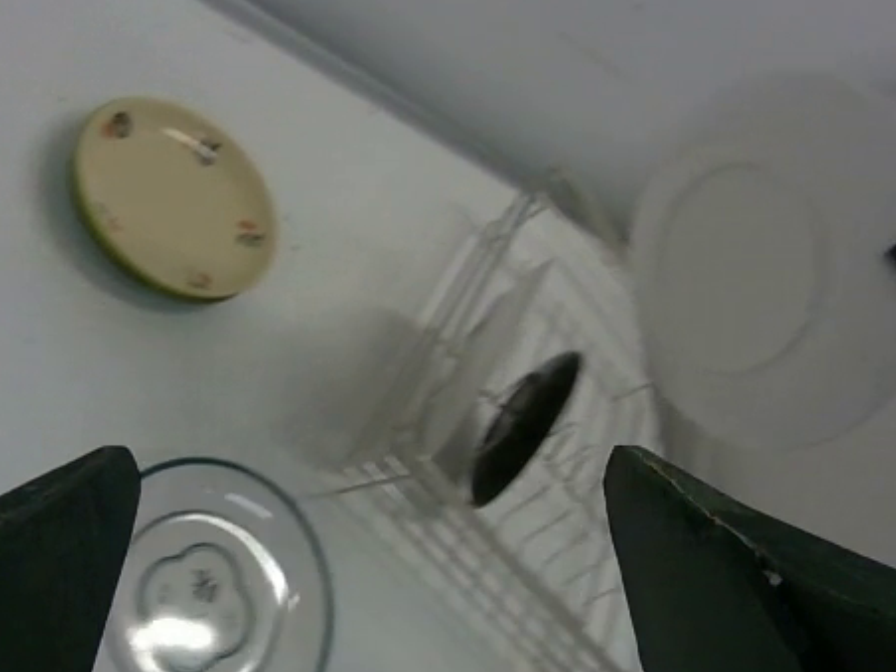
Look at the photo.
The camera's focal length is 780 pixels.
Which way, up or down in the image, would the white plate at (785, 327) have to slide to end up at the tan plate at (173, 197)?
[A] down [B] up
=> [B]
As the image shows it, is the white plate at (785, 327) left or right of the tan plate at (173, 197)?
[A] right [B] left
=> [A]
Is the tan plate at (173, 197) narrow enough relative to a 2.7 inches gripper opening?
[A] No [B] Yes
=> [A]
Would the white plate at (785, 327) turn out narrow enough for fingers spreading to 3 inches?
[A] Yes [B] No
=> [B]
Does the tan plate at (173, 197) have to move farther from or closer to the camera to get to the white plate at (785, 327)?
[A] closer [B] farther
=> [A]
